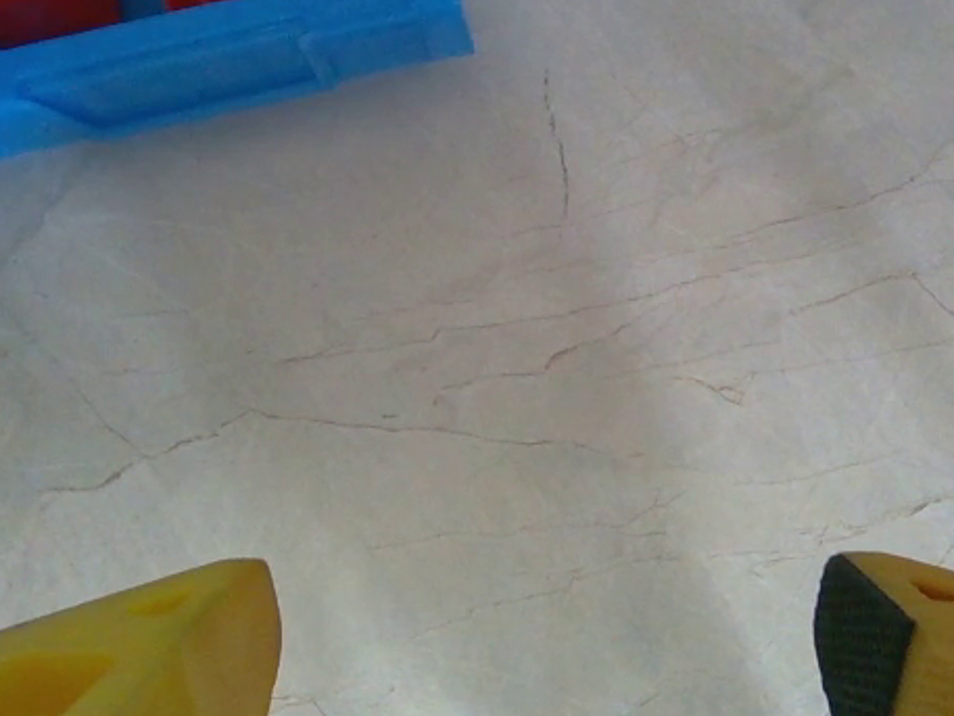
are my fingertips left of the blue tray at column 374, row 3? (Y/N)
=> N
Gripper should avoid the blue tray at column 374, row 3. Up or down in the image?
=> down
